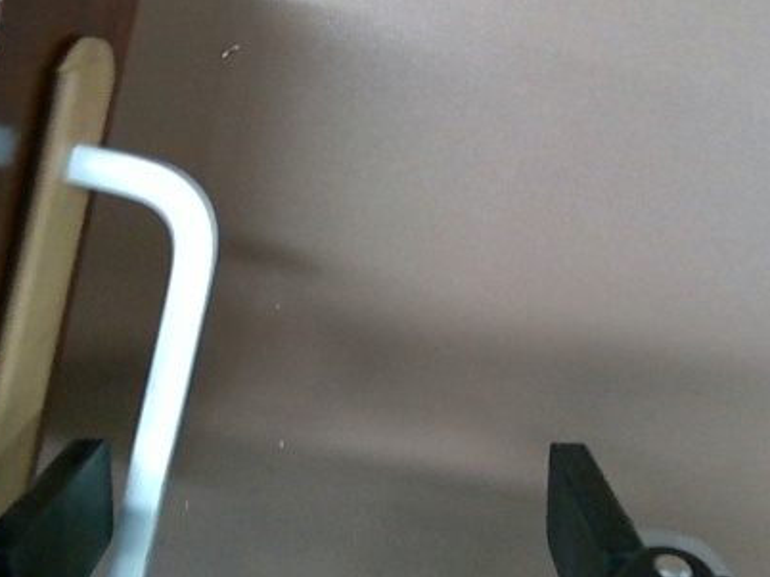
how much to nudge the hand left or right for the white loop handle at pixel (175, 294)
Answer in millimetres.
30 millimetres to the left or so.
